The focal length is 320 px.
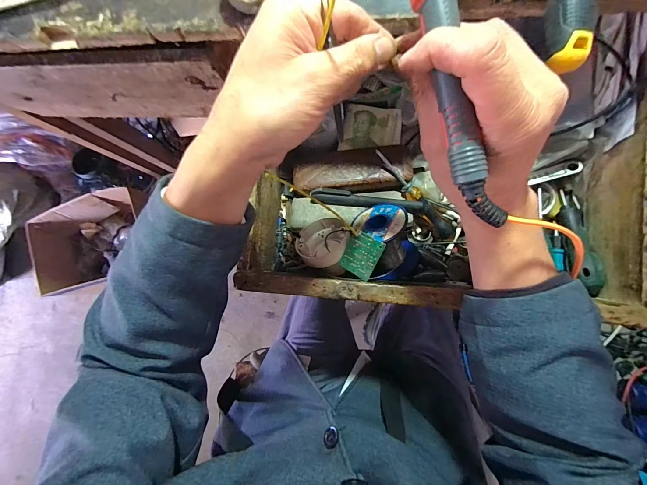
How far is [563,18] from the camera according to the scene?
0.215 meters

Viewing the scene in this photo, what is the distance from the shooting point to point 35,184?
42.54 inches

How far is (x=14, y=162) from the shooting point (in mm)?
1001

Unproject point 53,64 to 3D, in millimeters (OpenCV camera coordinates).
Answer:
(-338, -223, 401)

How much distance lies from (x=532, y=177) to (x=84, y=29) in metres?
0.491

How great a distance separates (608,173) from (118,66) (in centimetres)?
56.5

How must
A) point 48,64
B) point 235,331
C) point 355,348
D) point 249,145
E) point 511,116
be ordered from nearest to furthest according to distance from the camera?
point 511,116 < point 249,145 < point 48,64 < point 355,348 < point 235,331

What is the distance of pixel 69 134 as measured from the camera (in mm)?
703

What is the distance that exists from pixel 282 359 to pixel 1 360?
4.433 feet

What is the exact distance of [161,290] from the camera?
24.1 cm

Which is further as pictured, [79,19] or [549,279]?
[79,19]

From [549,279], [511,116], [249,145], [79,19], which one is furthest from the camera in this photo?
[79,19]

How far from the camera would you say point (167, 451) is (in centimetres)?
24.8

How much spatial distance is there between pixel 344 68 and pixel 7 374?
171.9cm

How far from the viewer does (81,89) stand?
1.483ft

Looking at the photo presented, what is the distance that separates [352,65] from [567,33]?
151 millimetres

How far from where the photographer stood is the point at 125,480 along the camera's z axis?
21.7 centimetres

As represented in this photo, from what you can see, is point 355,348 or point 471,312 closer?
point 471,312

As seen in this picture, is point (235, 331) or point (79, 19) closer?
point (79, 19)

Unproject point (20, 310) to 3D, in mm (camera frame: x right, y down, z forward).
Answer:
(-1155, 260, 1224)

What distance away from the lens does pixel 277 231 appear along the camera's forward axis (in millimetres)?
435

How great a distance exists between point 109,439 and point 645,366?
28.42 inches

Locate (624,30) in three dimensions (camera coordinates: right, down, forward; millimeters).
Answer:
(284, -201, 303)
